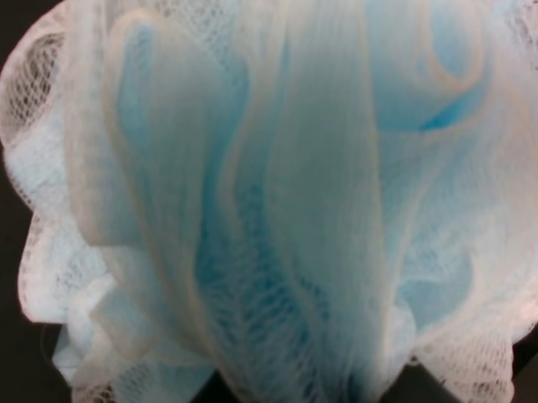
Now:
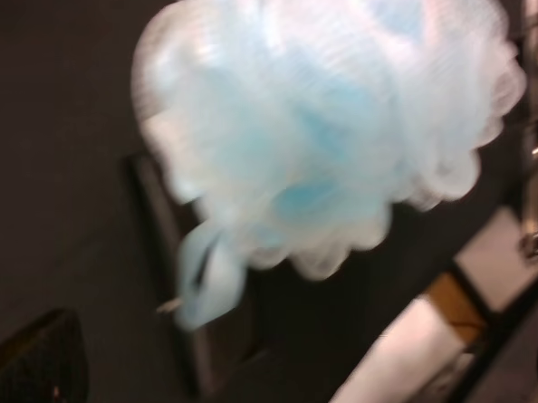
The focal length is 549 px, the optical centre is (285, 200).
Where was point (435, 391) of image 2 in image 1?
out of view
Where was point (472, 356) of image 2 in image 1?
out of view
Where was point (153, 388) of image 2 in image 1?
out of view
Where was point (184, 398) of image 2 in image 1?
out of view
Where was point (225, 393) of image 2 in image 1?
out of view
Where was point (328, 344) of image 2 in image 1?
out of view
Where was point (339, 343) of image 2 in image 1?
out of view
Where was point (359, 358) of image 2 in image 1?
out of view
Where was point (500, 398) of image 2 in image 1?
out of view
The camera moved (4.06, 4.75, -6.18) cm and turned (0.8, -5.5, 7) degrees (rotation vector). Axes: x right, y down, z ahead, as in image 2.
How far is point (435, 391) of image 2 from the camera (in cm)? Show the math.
Same point in image 1: out of view, so can't triangulate
Depth by eye ≈ 61.4 cm
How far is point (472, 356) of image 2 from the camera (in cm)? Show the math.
Same point in image 1: out of view, so can't triangulate
Depth by eye ≈ 61.0 cm
